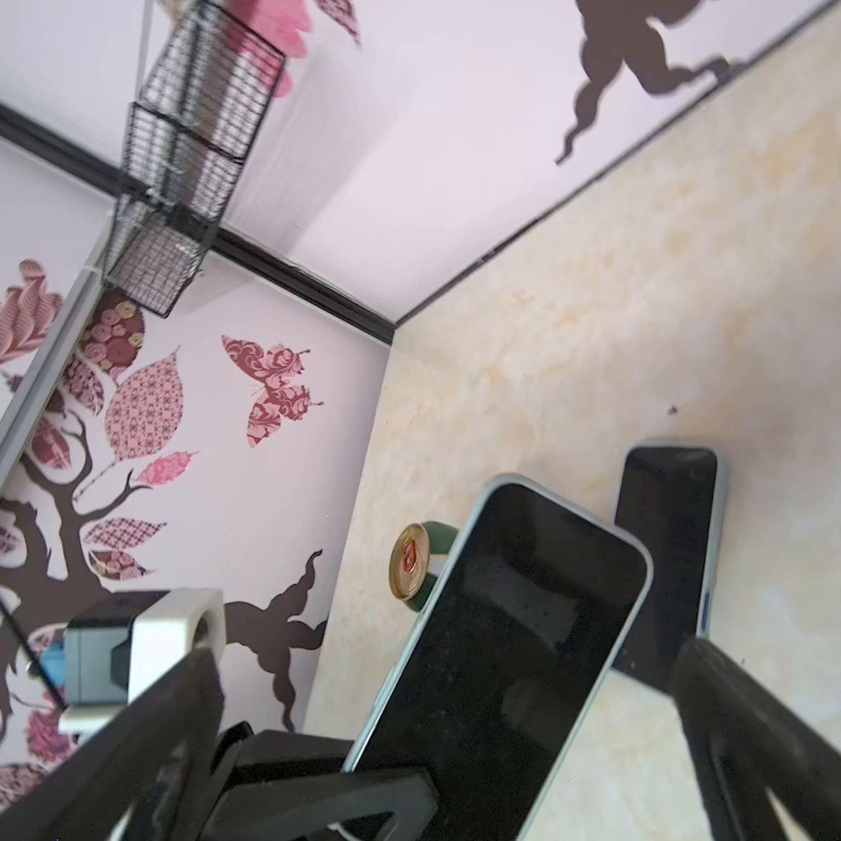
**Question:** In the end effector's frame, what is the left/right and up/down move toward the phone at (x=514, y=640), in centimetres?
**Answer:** 2.8 centimetres right and 7.3 centimetres down.

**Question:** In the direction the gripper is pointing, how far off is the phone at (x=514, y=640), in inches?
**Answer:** 2.4 inches.

